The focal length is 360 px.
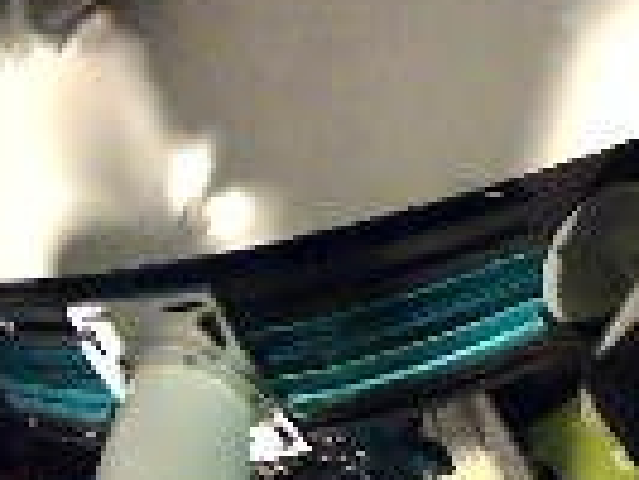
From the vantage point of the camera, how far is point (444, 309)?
0.893ft

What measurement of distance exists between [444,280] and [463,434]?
0.943 meters

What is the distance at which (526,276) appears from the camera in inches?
10.27

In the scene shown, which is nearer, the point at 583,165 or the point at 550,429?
the point at 583,165

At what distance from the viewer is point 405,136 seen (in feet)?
0.554

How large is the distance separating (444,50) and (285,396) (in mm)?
286

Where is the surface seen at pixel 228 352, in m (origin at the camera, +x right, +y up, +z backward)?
(-0.067, -0.081, -0.273)

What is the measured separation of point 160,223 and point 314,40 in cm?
12.0

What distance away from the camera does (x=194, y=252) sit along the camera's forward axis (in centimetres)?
20.0

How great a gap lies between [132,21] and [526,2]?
0.196 metres

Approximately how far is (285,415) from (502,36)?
1.068 feet

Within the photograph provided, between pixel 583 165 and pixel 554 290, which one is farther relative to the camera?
pixel 554 290

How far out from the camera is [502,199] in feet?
0.755

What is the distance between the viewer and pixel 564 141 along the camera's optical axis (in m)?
0.169

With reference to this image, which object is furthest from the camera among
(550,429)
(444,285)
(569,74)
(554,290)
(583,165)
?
(550,429)

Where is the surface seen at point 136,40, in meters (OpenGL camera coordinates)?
(-0.091, 0.081, -0.151)

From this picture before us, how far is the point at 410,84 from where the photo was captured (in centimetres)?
15.6

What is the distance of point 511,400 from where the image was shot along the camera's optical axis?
1.505 meters

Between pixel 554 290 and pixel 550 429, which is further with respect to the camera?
pixel 550 429

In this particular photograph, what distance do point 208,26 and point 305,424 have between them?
317mm

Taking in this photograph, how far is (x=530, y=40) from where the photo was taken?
0.142 m

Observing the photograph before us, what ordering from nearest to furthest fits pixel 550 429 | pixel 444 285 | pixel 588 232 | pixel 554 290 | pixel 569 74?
pixel 569 74 → pixel 444 285 → pixel 588 232 → pixel 554 290 → pixel 550 429

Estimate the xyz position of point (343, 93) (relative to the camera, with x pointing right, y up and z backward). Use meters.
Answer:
(0.009, 0.066, -0.159)
